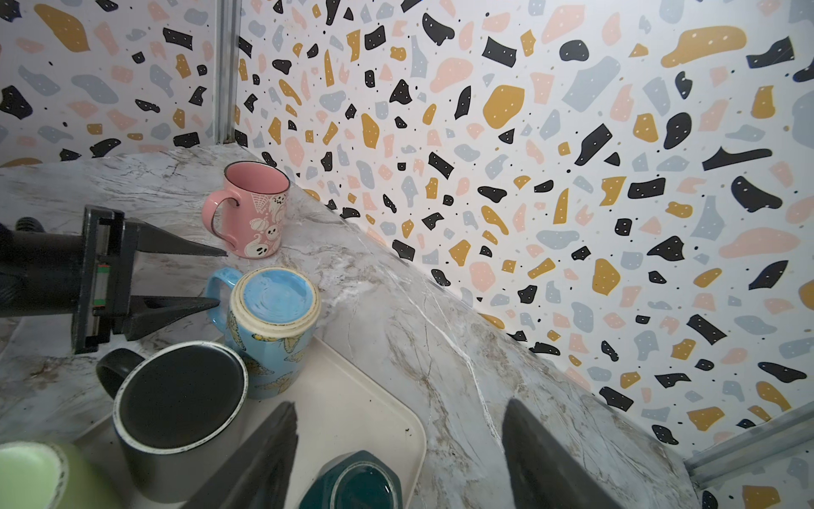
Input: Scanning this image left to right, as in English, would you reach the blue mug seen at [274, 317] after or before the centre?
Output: before
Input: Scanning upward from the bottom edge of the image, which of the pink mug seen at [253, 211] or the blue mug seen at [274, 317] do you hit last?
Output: the pink mug
